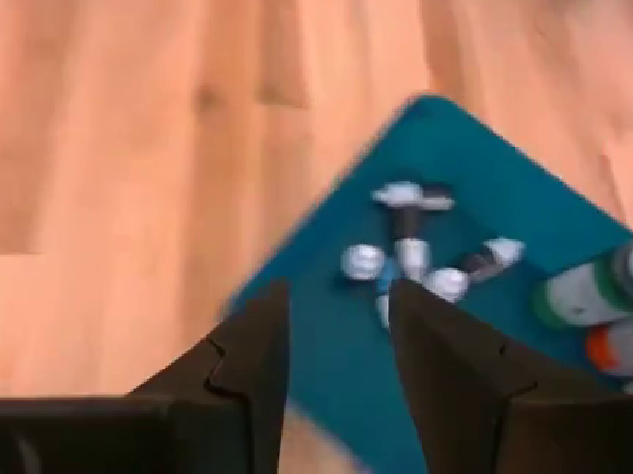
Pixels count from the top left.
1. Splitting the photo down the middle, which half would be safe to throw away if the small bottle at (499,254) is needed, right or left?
left
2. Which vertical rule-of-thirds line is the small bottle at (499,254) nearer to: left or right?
right
